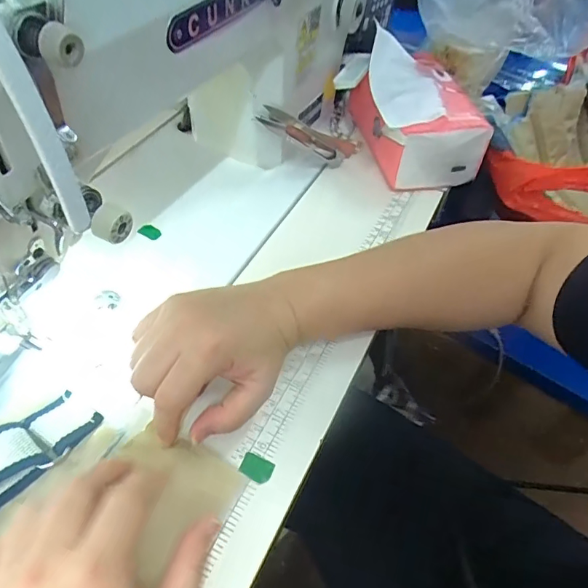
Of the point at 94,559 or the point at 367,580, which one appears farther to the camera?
the point at 367,580

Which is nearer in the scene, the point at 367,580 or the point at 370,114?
the point at 367,580

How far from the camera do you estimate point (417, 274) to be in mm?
325

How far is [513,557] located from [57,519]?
330mm

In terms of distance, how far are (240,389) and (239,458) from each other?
1.74 inches

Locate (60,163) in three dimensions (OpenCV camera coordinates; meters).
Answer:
(-0.089, -0.050, 0.182)

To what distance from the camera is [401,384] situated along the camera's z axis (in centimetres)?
69.1

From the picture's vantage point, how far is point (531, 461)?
62.0 centimetres

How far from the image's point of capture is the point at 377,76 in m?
0.483

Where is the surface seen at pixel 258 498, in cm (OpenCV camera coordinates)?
(-2.1, 12.2, 28.2)

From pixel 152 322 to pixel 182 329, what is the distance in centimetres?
3.2

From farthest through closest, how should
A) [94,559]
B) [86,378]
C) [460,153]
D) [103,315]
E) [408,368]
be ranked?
[408,368] > [460,153] > [103,315] > [86,378] > [94,559]

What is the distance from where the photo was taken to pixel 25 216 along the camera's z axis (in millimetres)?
214

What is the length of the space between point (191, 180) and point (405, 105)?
0.733 feet

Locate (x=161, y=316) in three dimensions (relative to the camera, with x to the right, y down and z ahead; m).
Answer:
(-0.084, 0.014, 0.299)

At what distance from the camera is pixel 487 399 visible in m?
0.602

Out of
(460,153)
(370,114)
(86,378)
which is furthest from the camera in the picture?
(370,114)

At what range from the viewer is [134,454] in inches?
11.19

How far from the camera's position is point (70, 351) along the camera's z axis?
333mm

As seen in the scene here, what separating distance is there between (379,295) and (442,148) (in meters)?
0.193

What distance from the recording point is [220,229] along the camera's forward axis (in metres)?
0.495

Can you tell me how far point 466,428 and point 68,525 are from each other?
0.567 m

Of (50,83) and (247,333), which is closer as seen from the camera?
(50,83)
